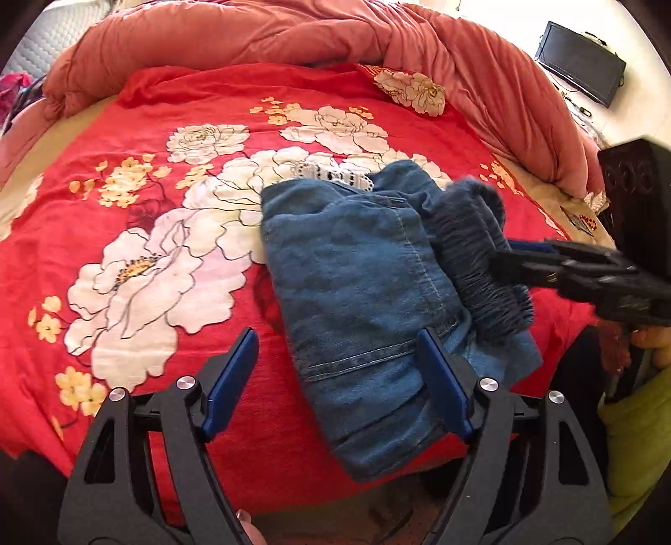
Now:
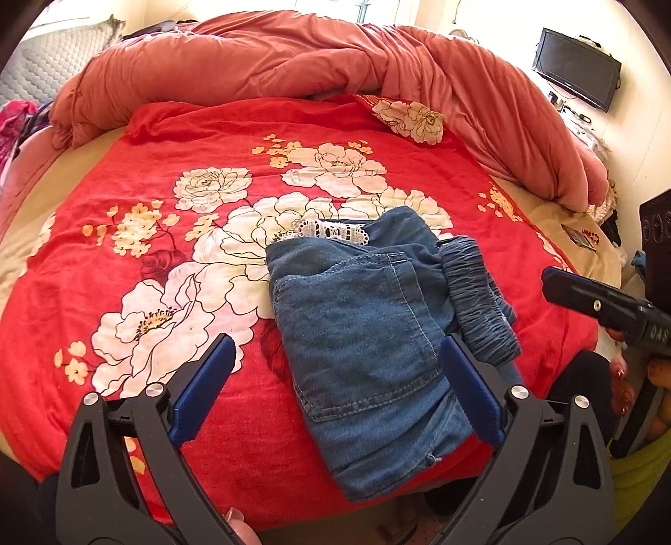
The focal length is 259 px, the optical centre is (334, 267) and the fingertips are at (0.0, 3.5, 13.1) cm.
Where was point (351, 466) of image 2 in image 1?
[352, 437]
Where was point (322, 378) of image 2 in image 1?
[313, 326]
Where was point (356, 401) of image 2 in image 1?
[354, 355]
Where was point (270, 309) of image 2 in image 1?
[264, 253]
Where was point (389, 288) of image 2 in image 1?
[390, 227]
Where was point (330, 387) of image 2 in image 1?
[322, 338]
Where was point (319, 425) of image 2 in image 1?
[312, 386]
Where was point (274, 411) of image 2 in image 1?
[266, 368]
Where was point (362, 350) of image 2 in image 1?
[361, 293]
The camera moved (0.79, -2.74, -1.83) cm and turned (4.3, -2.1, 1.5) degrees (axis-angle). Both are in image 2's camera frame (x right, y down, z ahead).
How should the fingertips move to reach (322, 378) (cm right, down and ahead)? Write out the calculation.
Same point in image 1: (313, 326)
Lens distortion: too large to triangulate
Depth ~ 13.8 cm
Right of the camera ~ -0.7 cm
Down from the camera ~ 6.3 cm
Offset = (right, down, depth) - fingertips = (-0.7, 6.3, 13.8) - (0.0, 3.5, 13.1) = (-0.7, 2.8, 0.7) cm
If I closed now, would that point be between the fingertips? no
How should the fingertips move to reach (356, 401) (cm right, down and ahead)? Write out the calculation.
Same point in image 1: (354, 355)
Lens distortion: too large to triangulate
Depth ~ 13.1 cm
Right of the camera ~ 1.2 cm
Down from the camera ~ 7.5 cm
Offset = (right, down, depth) - fingertips = (1.2, 7.5, 13.1) - (0.0, 3.5, 13.1) = (1.2, 4.0, 0.0) cm
If I closed now, would that point be between the fingertips? no
